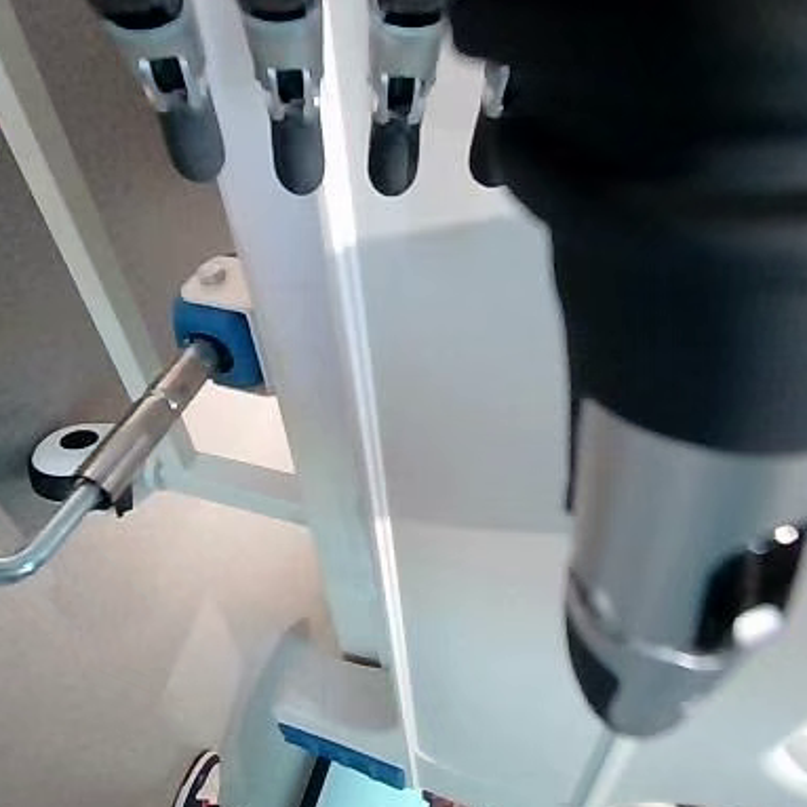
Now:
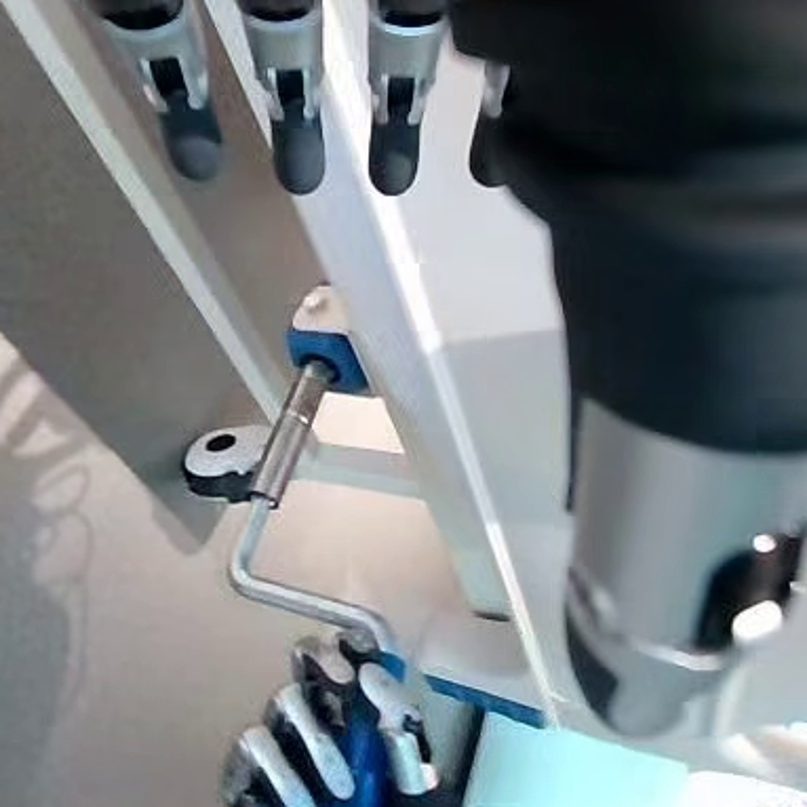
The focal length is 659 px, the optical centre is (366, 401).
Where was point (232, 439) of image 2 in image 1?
[94, 436]
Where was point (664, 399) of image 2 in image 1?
on the gripper
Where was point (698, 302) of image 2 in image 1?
on the gripper
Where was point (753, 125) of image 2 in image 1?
on the gripper
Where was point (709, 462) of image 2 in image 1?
on the gripper
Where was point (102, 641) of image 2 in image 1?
out of view
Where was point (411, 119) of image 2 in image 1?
on the gripper
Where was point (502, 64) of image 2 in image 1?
on the gripper
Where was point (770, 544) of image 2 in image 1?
on the gripper
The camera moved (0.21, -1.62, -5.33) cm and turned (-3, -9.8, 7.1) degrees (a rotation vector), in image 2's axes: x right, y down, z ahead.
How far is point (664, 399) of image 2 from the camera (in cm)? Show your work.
In image 1: it moves with the camera, so can't triangulate
Estimated depth ≈ 6.6 cm
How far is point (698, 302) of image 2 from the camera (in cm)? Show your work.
In image 1: it moves with the camera, so can't triangulate
Estimated depth ≈ 5.8 cm
